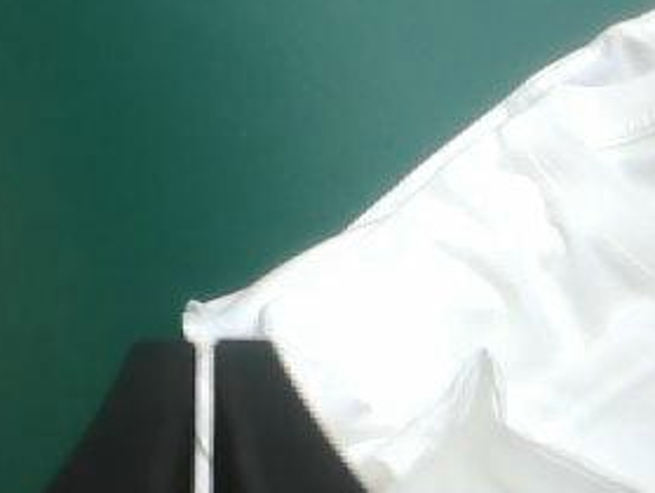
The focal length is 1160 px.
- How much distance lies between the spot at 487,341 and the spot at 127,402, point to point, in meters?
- 0.34 meters.
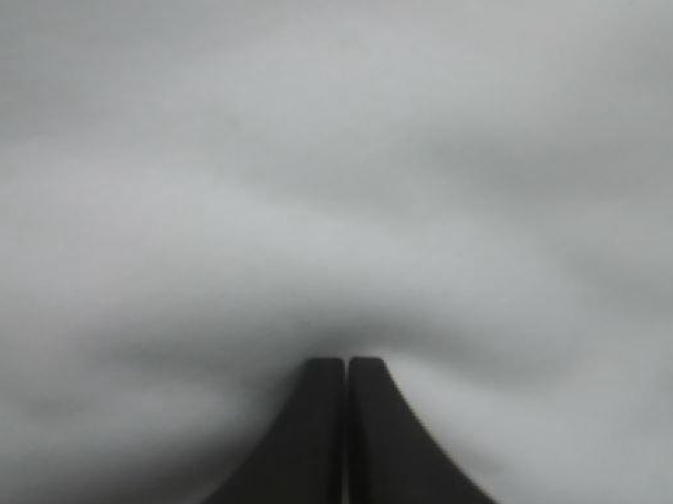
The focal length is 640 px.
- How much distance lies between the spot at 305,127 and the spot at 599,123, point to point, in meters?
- 0.07 meters.
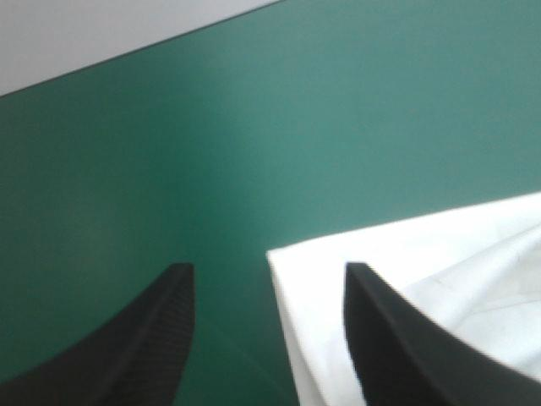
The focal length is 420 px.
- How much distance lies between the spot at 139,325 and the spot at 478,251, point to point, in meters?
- 0.20 meters.
